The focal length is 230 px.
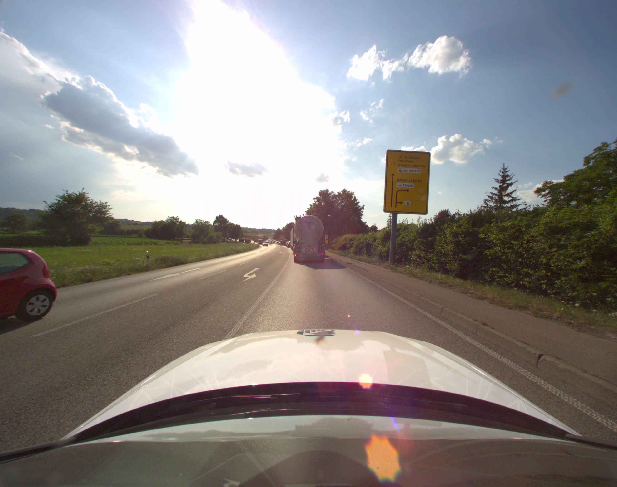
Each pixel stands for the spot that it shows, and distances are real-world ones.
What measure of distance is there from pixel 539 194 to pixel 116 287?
4425 centimetres

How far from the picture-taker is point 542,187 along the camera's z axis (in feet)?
101

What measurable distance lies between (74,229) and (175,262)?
3849 centimetres

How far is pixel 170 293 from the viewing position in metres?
6.97

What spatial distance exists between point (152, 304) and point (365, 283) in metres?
6.59

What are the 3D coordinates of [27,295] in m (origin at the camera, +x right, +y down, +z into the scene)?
(-5.48, 1.01, 4.43)

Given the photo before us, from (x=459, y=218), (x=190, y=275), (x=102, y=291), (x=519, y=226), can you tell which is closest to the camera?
(x=519, y=226)

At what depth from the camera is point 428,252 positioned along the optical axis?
1023cm

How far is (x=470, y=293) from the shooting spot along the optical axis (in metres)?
6.08

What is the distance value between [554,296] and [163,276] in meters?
13.3

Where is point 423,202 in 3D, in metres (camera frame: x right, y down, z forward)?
(6.23, -2.22, 13.03)

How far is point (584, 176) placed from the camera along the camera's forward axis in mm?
25192

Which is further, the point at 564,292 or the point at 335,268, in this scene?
the point at 335,268

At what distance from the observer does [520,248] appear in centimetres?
605

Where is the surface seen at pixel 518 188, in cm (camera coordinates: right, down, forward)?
(2873, -740, 3233)

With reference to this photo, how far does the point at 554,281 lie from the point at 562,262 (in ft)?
1.58

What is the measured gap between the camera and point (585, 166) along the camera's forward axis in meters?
28.5

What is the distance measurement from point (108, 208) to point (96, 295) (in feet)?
153

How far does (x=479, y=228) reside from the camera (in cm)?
767

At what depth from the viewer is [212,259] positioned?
2088 centimetres

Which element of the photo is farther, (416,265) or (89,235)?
(89,235)

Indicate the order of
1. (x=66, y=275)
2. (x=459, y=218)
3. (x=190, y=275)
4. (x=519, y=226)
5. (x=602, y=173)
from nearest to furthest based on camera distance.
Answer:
(x=66, y=275) < (x=519, y=226) < (x=459, y=218) < (x=190, y=275) < (x=602, y=173)

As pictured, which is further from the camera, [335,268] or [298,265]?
[298,265]
